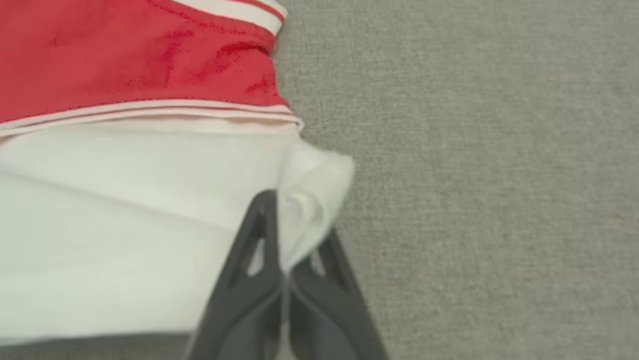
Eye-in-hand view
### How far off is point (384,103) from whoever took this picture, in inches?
8.9 in

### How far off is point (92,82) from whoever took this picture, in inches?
7.9 in

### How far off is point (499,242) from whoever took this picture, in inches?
7.6 in

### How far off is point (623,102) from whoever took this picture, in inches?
9.3 in

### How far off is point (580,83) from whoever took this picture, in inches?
9.5 in

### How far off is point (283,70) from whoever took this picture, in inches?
9.1 in

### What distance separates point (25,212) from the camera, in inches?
5.8 in

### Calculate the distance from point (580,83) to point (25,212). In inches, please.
8.9 in

